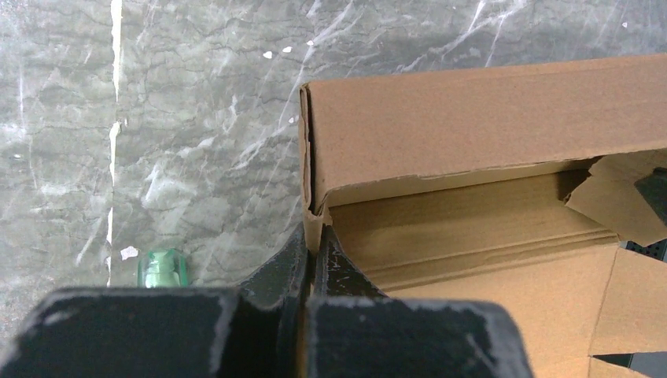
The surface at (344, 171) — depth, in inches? The camera is 3.8 inches from the surface at (344, 171).
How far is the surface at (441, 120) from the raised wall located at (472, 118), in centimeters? My estimate is 1.0 centimeters.
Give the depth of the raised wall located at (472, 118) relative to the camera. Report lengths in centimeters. Around 10.7 centimeters.
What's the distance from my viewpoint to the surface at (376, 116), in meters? 0.106 meters from the camera.
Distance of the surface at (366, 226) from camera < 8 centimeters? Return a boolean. false
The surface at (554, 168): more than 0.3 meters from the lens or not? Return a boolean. false
